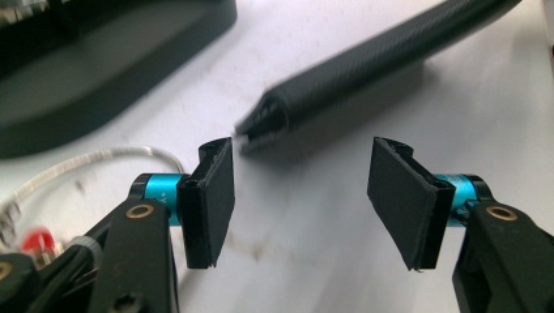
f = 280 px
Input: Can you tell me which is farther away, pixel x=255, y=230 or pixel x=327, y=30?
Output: pixel x=327, y=30
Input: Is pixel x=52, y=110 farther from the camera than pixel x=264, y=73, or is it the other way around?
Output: pixel x=264, y=73
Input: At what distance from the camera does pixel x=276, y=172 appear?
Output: ~16.5 centimeters
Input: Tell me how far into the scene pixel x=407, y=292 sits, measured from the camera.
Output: ~12.3 centimeters
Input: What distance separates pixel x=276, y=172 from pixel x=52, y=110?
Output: ~14.6 centimeters
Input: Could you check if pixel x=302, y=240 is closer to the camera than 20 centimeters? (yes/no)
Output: yes
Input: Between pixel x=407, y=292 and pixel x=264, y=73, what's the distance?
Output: ~17.6 centimeters
